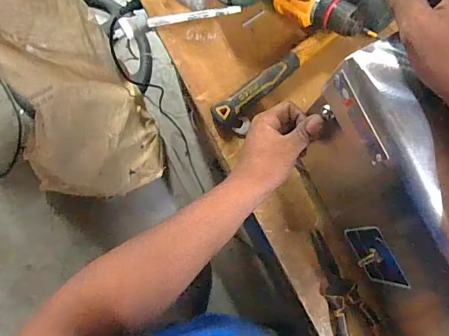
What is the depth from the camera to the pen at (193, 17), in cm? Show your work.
Edges: (146, 23), (241, 8)
Real span across the line of sight ≈ 14.5 cm
Span in pixels = √((241 − 146)² + (23 − 8)²) = 96 px
Focal length ≈ 390 px
Depth = focal length × real span ÷ span in pixels = 390 × 14.5 ÷ 96 = 58.9 cm
